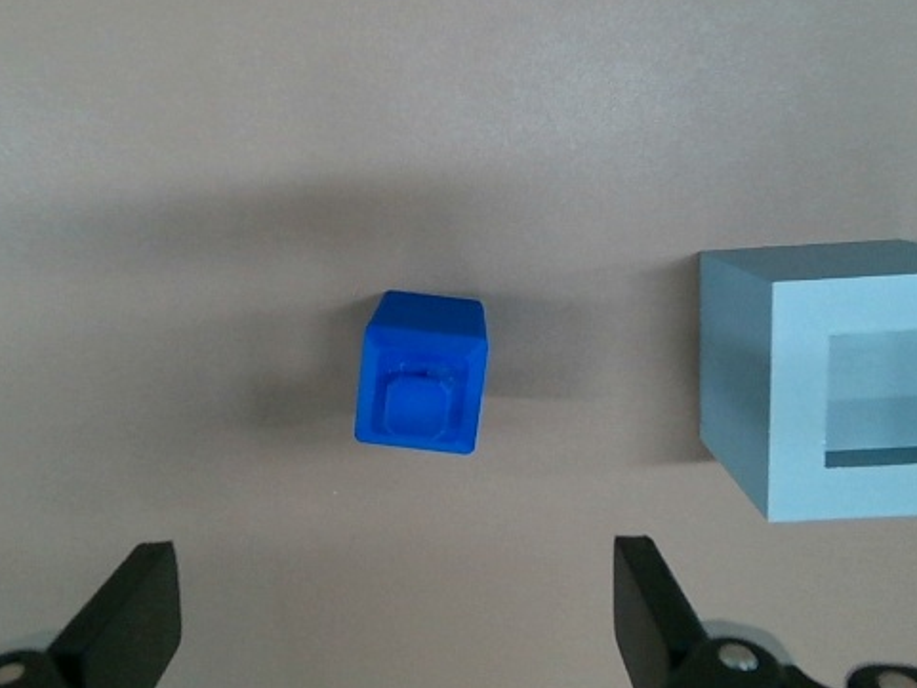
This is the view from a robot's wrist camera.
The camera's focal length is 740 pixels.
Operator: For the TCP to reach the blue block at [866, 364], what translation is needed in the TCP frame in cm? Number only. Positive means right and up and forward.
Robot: [16.3, 0.8, 11.7]
